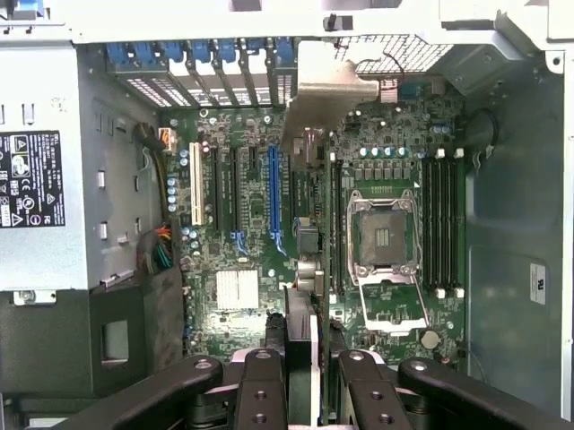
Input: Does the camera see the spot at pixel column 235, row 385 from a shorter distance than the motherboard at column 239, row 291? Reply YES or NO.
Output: YES.
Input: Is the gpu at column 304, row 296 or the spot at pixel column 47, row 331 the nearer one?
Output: gpu at column 304, row 296
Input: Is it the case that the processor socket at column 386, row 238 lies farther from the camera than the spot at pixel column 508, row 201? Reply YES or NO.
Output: YES.
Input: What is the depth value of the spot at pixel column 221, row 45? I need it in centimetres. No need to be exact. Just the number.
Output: 26
